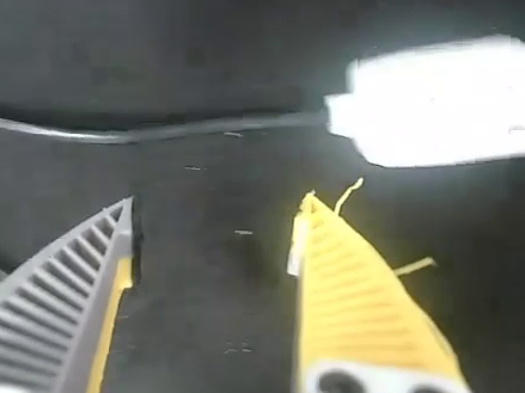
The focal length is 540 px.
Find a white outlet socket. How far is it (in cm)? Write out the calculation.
Location: (444, 102)
Edge pixels: (433, 44), (450, 165)
Apparent size = √((450 − 433)² + (165 − 44)²) = 122 px
Real size ≈ 3.7 cm
Depth = focal length × real size / apparent size = 540 × 3.7 / 122 = 16.4 cm
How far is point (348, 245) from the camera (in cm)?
10.8
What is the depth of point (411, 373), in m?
0.075
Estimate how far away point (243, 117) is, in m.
0.174
